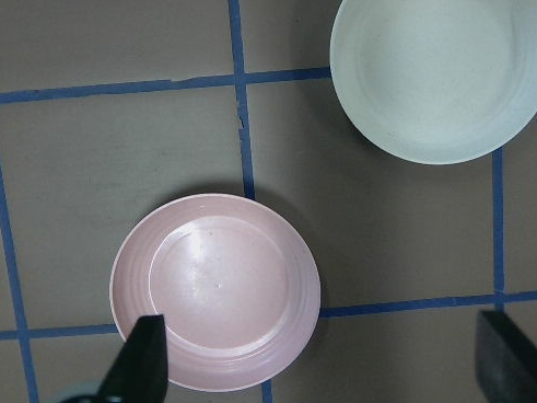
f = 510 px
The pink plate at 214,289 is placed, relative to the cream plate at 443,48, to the left in this shot.
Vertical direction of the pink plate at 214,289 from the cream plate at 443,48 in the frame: down
